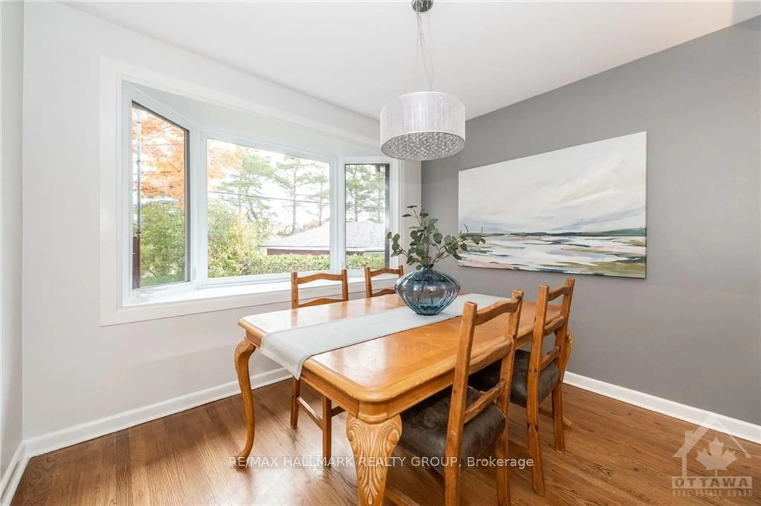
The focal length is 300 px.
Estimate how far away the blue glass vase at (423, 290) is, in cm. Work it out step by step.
Endpoints: (407, 273), (444, 310)
Real size ≈ 29.2 cm
Apparent size = √((444 − 407)² + (310 − 273)²) = 52 px
Depth = focal length × real size ÷ apparent size = 300 × 29.2 ÷ 52 = 168.5 cm
